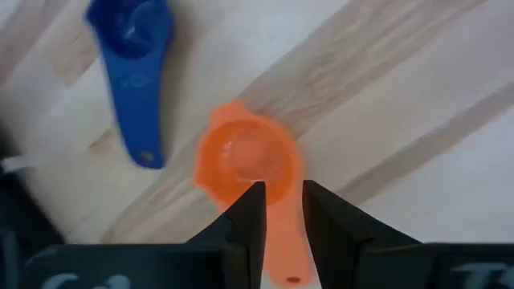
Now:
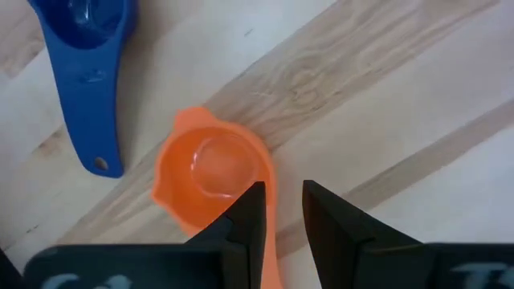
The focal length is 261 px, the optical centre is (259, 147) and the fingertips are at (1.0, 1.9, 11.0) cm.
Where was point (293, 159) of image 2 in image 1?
[314, 146]
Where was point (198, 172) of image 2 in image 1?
[233, 161]
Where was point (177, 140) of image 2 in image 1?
[213, 134]
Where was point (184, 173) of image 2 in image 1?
[220, 162]
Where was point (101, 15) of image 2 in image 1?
[145, 30]
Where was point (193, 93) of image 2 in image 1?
[225, 90]
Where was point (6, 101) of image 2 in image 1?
[64, 108]
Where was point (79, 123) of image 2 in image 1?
[129, 122]
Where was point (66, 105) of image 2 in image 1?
[119, 108]
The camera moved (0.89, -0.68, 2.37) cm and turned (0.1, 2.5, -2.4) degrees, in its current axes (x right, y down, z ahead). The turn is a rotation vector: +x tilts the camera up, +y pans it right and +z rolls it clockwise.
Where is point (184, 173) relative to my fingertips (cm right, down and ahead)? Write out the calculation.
In image 1: (220, 162)
Lens distortion: small
Without the rotation = (220, 162) rotated by (-0.1, -2.5, 2.4) degrees = (208, 161)
Shift in x = 208 - 184 = 24 px
Pixels from centre = 208 - 259 = -51 px
Depth = (focal length * move right - pixels from centre * move ahead) / shift = (261 * 0.89 - (-51) * 2.37) / 24 = (232.29 - (-120.87)) / 24 = 353.16 / 24 = 14.7 cm
Right of the camera = (x - centre x) * depth / focal length = (184 - 259) * 14.7 / 261 = -4.2 cm
Down from the camera = (y - centre y) * depth / focal length = (173 - 147) * 14.7 / 261 = 1.5 cm
From the fingertips = (right, down, depth) - fingertips = (-4.2, 1.5, 14.7) - (1.0, 1.9, 11.0) = (-5.2, -0.4, 3.7) cm
Between the fingers? no
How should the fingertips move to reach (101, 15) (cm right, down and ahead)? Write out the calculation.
In image 1: (145, 30)
Lens distortion: small
Without the rotation = (145, 30) rotated by (-0.1, -2.5, 2.4) degrees = (136, 23)
Shift in x = 136 - 101 = 35 px
Pixels from centre = 136 - 259 = -123 px
Depth = (focal length * move right - pixels from centre * move ahead) / shift = (261 * 0.89 - (-123) * 2.37) / 35 = (232.29 - (-291.51)) / 35 = 523.8 / 35 = 15.0 cm
Right of the camera ~ -9.2 cm
Down from the camera ~ -7.7 cm
From the fingertips = (right, down, depth) - fingertips = (-9.2, -7.7, 15.0) - (1.0, 1.9, 11.0) = (-10.2, -9.6, 4.0) cm
Between the fingers? no
